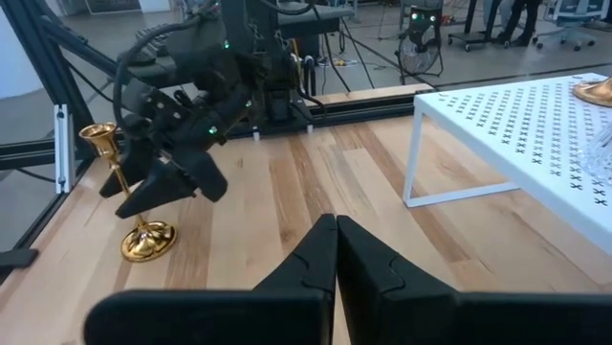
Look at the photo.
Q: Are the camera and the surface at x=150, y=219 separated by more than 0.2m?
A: yes
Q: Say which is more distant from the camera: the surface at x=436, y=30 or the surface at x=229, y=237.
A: the surface at x=436, y=30
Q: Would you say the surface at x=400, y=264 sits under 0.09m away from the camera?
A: yes
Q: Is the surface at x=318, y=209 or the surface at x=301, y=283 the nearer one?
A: the surface at x=301, y=283
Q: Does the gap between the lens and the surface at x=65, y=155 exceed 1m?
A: no
